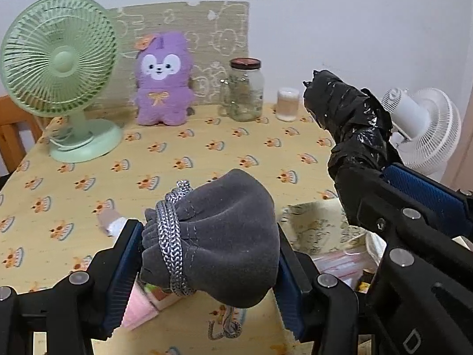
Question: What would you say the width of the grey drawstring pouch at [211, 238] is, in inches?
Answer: 2.0 in

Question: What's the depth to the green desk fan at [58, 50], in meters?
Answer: 0.365 m

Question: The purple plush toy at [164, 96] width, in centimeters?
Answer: 12.0 cm

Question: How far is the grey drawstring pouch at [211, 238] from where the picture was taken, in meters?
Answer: 0.095 m

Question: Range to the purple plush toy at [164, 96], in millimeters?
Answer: 599 mm

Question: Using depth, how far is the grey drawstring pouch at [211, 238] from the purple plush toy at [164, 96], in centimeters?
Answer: 53.6 cm

